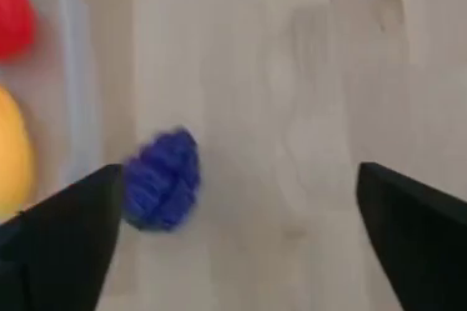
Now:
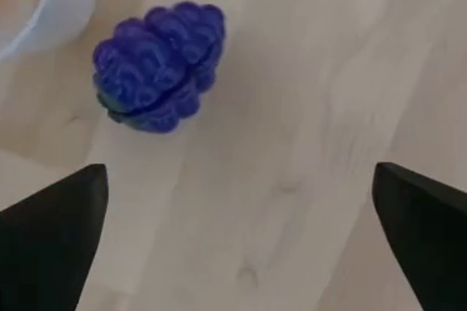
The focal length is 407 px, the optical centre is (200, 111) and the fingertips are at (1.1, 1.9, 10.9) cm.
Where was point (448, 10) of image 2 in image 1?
[341, 65]
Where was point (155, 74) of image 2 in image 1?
[155, 186]
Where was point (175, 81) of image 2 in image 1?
[168, 185]
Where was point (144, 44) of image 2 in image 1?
[144, 170]
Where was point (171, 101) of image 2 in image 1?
[172, 200]
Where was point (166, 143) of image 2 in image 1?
[185, 237]
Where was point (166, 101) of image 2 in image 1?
[168, 201]
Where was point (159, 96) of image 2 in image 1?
[160, 198]
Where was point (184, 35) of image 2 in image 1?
[165, 154]
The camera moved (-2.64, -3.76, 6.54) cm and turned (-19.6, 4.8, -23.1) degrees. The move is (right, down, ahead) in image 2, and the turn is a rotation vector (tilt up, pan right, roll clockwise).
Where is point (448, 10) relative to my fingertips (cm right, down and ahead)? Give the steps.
In image 1: (341, 65)
Lens distortion: small
With the camera's turn undone = (341, 65) rotated by (19.6, -4.8, 23.1) degrees = (349, -22)
Disparity in x = 349 - 448 = -99 px
Pixels from centre = 349 - 200 = 149 px
Depth = (focal length · move right - pixels from centre · move ahead) / disparity = (407 · (-2.64) - 149 · 6.54) / (-99) = (-1074.48 - 974.46) / (-99) = -2048.94 / (-99) = 20.7 cm
Right of the camera ≈ 12.8 cm
Down from the camera ≈ -5.2 cm
Offset = (right, down, depth) - fingertips = (12.8, -5.2, 20.7) - (1.1, 1.9, 10.9) = (11.7, -7.1, 9.8) cm
Would the fingertips close on that exact spot? no
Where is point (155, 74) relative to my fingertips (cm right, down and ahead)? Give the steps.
In image 1: (155, 186)
Lens distortion: small
With the camera's turn undone = (155, 186) rotated by (19.6, -4.8, 23.1) degrees = (122, 18)
Disparity in y = 18 - 74 = -56 px
Pixels from centre = 18 - 111 = -93 px
Depth = (focal length · move down - pixels from centre · move ahead) / disparity = (407 · (-3.76) - (-93) · 6.54) / (-56) = (-1530.32 - (-608.22)) / (-56) = -922.1 / (-56) = 16.5 cm
Right of the camera = (x - centre x) · depth / focal length = (155 - 200) · 16.5 / 407 = -1.8 cm
Down from the camera = (y - centre y) · depth / focal length = (74 - 111) · 16.5 / 407 = -1.5 cm
Offset = (right, down, depth) - fingertips = (-1.8, -1.5, 16.5) - (1.1, 1.9, 10.9) = (-2.9, -3.4, 5.6) cm
Would the fingertips close on that exact spot? no
